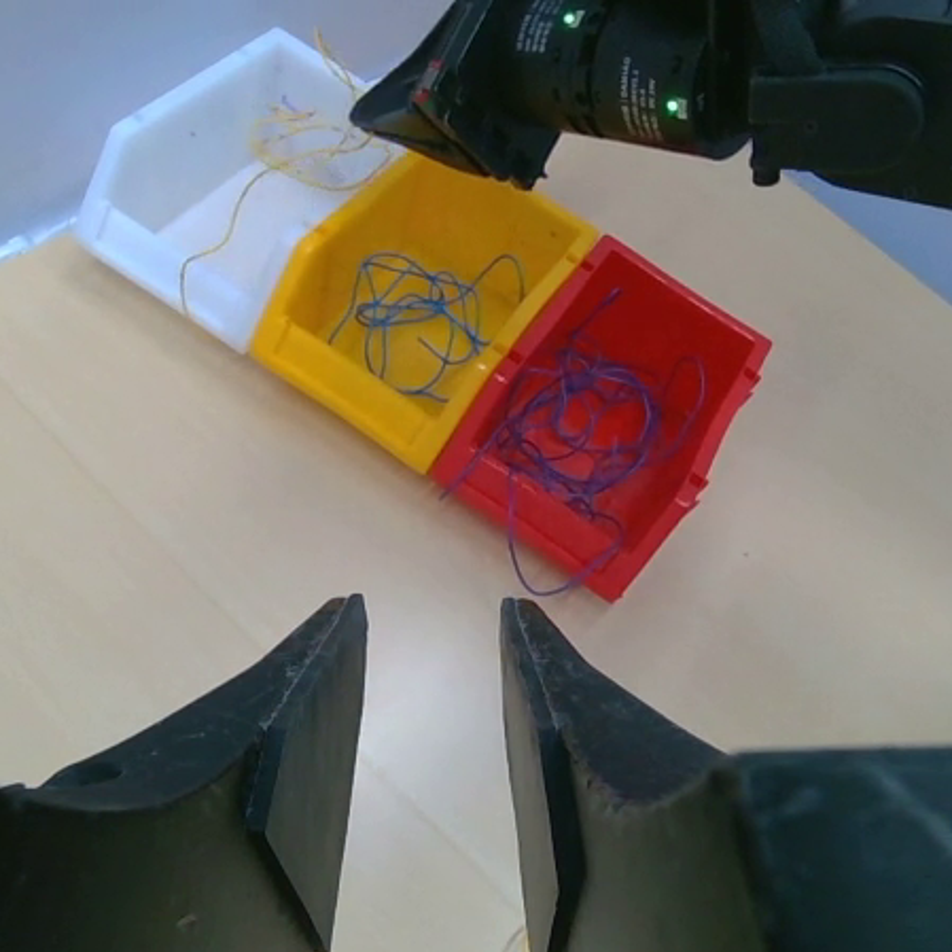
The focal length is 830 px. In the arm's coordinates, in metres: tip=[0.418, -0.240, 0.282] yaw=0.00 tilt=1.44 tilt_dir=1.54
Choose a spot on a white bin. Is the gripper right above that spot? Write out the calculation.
White bin: at (177, 164)
Spot straight below the gripper: (324, 856)
Offset right in the picture ≈ -0.121 m
Offset up in the picture ≈ 0.367 m
Picture right, in the arm's axes = (cos(yaw), sin(yaw)) = (cos(0.00), sin(0.00)) = (1.000, 0.000)
Picture up, in the arm's axes = (-sin(yaw), cos(yaw)) = (0.000, 1.000)
Move = offset right × picture right + offset up × picture up = -0.121 × (1.000, 0.000) + 0.367 × (0.000, 1.000) = (-0.121, 0.367) m
Target = tip + move = (0.418, -0.240) + (-0.121, 0.367) = (0.297, 0.127) m
Length of the move = √((-0.121)² + 0.367²) = 0.386 m
Lined up (within 0.02 m)? 0.386 ≥ 0.02, so no
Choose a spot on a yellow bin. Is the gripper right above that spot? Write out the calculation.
Yellow bin: at (431, 213)
Spot straight below the gripper: (324, 856)
Offset right in the picture ≈ 0.032 m
Offset up in the picture ≈ 0.368 m
Picture right, in the arm's axes = (cos(yaw), sin(yaw)) = (cos(0.00), sin(0.00)) = (1.000, 0.000)
Picture up, in the arm's axes = (-sin(yaw), cos(yaw)) = (0.000, 1.000)
Move = offset right × picture right + offset up × picture up = 0.032 × (1.000, 0.000) + 0.368 × (0.000, 1.000) = (0.032, 0.368) m
Target = tip + move = (0.418, -0.240) + (0.032, 0.368) = (0.450, 0.128) m
Length of the move = √(0.032² + 0.368²) = 0.369 m
Lined up (within 0.02 m)? 0.369 ≥ 0.02, so no
